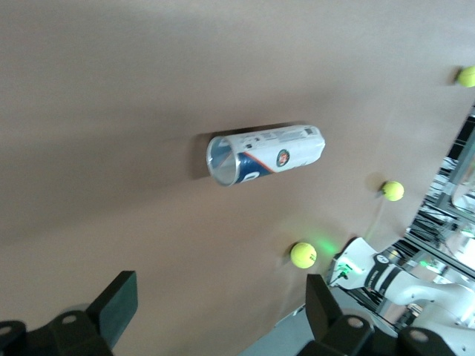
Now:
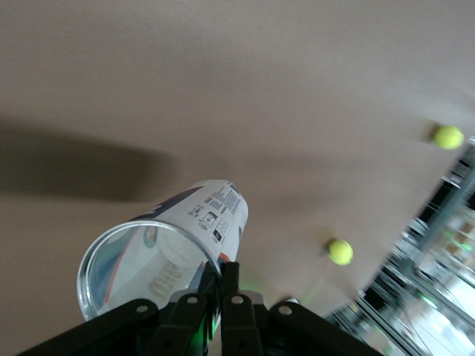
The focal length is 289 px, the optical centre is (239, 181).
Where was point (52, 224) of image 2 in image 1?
[232, 192]
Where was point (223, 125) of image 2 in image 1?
[318, 107]
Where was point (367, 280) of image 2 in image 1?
[412, 217]
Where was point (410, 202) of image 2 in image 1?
[442, 141]
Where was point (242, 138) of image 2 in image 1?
[327, 113]
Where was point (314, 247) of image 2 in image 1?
[372, 190]
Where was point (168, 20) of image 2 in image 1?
[292, 48]
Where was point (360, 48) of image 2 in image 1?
[398, 28]
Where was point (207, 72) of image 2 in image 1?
[310, 74]
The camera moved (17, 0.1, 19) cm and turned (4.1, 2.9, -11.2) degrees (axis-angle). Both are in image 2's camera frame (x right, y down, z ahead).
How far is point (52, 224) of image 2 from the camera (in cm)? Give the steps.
Same point in image 1: (232, 192)
Lens distortion: small
Without the rotation = (232, 192) rotated by (-4.1, -2.9, 11.2) degrees = (213, 210)
Disparity in x = 213 − 52 = 161 px
Pixels from centre = 213 − 239 = -26 px
Depth = (focal length × move right − pixels from centre × move ahead) / disparity = (289 × 17 − (-26) × 19) / 161 = (4913 − (-494)) / 161 = 5407 / 161 = 33.6 cm
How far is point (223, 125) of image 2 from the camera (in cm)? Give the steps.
Same point in image 1: (318, 107)
Lens distortion: small
Without the rotation = (318, 107) rotated by (-4.1, -2.9, 11.2) degrees = (312, 144)
Disparity in x = 312 − 223 = 89 px
Pixels from centre = 312 − 239 = 73 px
Depth = (focal length × move right − pixels from centre × move ahead) / disparity = (289 × 17 − 73 × 19) / 89 = (4913 − 1387) / 89 = 3526 / 89 = 39.6 cm
